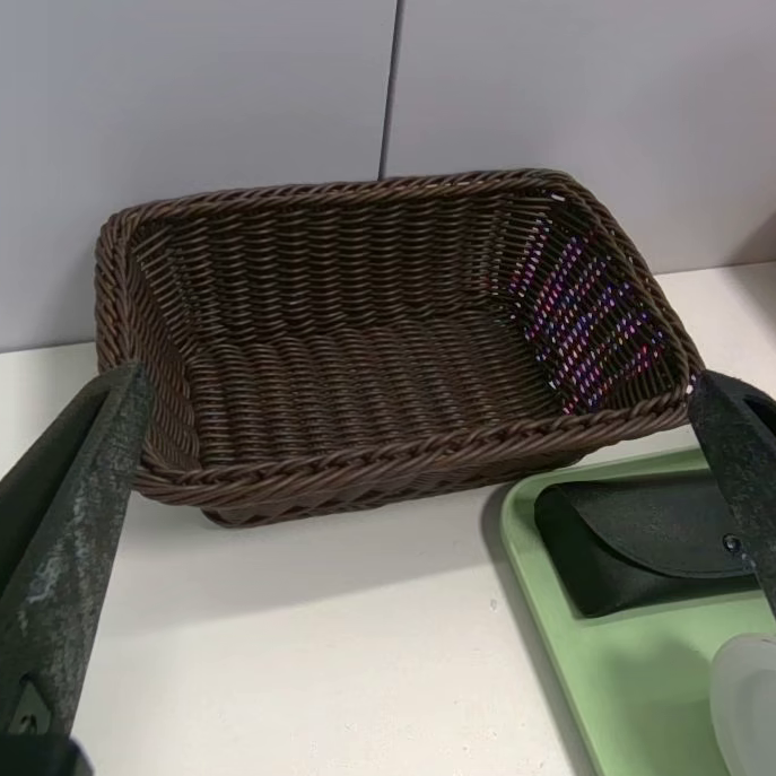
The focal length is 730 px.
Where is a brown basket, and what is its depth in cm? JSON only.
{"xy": [404, 334], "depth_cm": 49.5}
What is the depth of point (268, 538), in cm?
40.7
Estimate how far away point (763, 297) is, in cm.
56.5
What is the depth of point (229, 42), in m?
0.358
